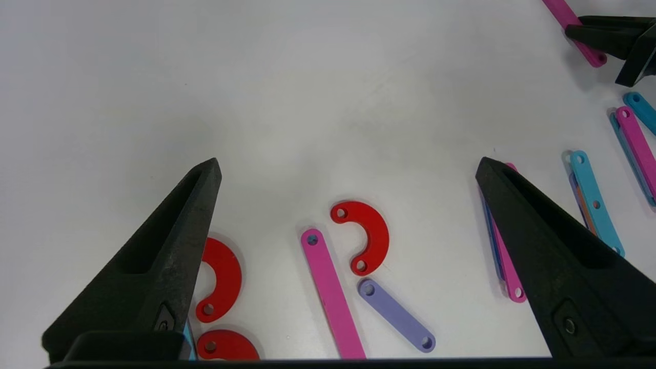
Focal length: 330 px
Camera distance of the spot at pixel 365,146? Answer in a sentence.
That's 32.2 cm.
Tell me the distance between the camera and the spot at pixel 278,126. Answer in a sentence.
I'd estimate 31.1 cm.
Which has more distance from the camera: the spot at pixel 229,310 or the spot at pixel 440,181? Answer in a sentence.
That's the spot at pixel 440,181.
i need the depth for the spot at pixel 385,344
Tell me briefly.
Somewhere near 29.3 cm.
What is the depth value of the spot at pixel 344,102? Tell me briefly.
32.7 cm from the camera.
